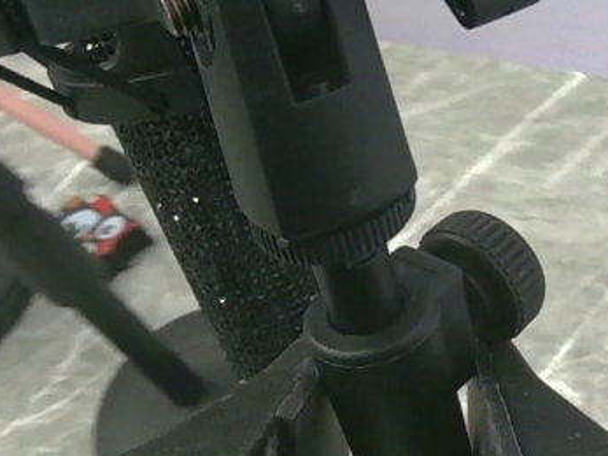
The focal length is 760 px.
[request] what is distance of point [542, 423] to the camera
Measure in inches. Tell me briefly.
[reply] The distance between the lens and point [542, 423] is 3.4 in.
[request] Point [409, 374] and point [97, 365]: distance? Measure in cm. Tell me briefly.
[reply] The direct distance between point [409, 374] and point [97, 365] works out to 36.9 cm.
